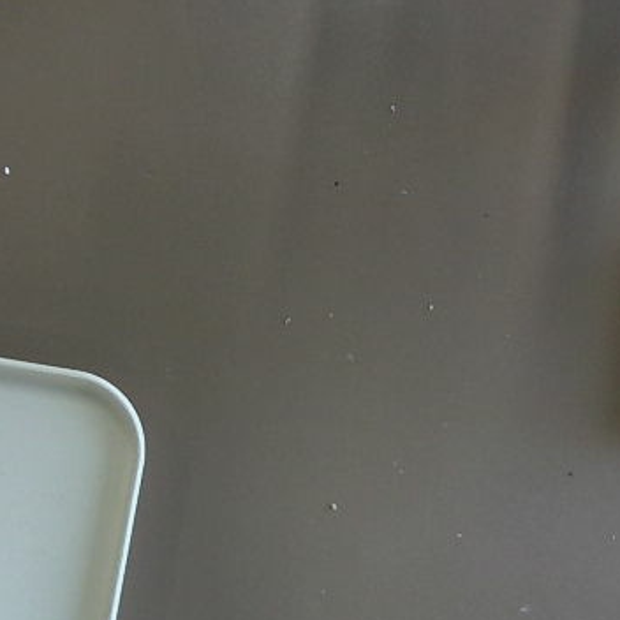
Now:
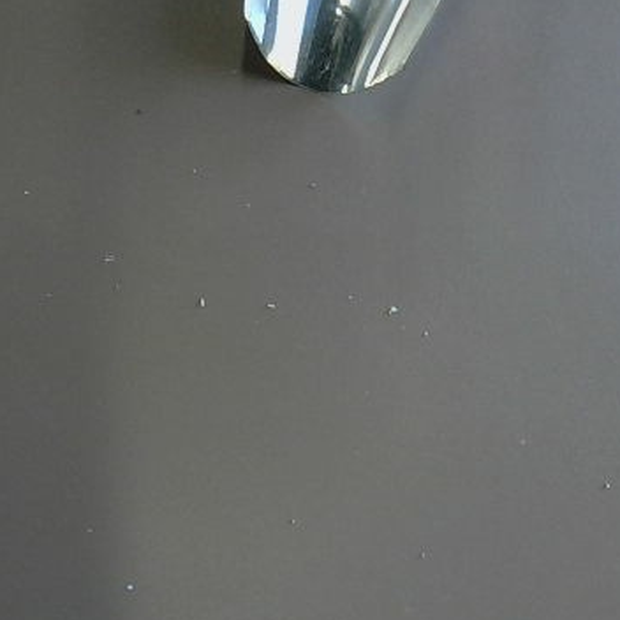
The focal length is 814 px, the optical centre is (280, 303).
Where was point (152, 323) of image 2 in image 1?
out of view
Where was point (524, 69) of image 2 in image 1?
out of view
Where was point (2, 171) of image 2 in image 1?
[439, 512]
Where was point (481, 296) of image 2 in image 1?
out of view
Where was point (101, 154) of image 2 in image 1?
[530, 509]
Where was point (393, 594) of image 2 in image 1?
out of view
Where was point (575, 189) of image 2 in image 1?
out of view
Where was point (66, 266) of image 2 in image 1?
[484, 610]
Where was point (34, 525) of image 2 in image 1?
out of view
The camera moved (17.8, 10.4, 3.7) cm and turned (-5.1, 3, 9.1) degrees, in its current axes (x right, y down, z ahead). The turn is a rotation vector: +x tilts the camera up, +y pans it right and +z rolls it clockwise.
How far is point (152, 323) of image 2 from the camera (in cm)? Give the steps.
Same point in image 1: out of view, so can't triangulate
Estimated depth ≈ 34.1 cm
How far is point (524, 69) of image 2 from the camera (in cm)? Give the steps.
Same point in image 1: out of view, so can't triangulate
Estimated depth ≈ 35.2 cm
